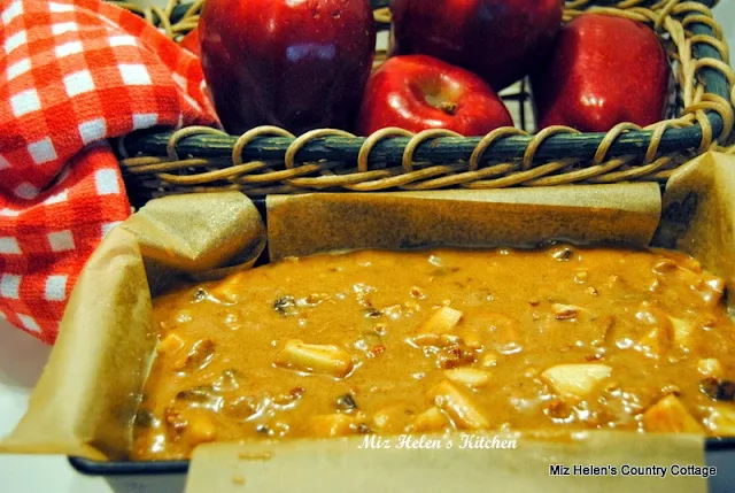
What's the length of the vector from the chopped apple piece in batter near (575, 378) to the parchment paper near (464, 217)? Use a full sentence.

A string stretched from the chopped apple piece in batter near (575, 378) to the parchment paper near (464, 217) would measure 10.2 cm.

Can you tell how far the chopped apple piece in batter near (575, 378) is from the camera? Use a full sentence.

The chopped apple piece in batter near (575, 378) sits 38.5 cm from the camera.

Give the depth of the red apple near (430, 99) relative to the camera. Use a full sentence.

Looking through the camera, the red apple near (430, 99) is about 50.1 cm away.

Estimate the distance between the camera and the spot at pixel (484, 168). Use a full sentence.

Measured from the camera, the spot at pixel (484, 168) is 45.8 cm away.

how far away is the parchment paper near (464, 217) from the camera in this shot
Use a full sentence.

Relative to the camera, the parchment paper near (464, 217) sits at a depth of 45.9 cm.

What distance is the spot at pixel (463, 152) from the camera at? Use a full sentence.

Looking through the camera, the spot at pixel (463, 152) is about 45.0 cm away.

How much distance separates the camera from the spot at pixel (384, 341)? Use a full sentence.

The spot at pixel (384, 341) has a depth from the camera of 41.2 cm.

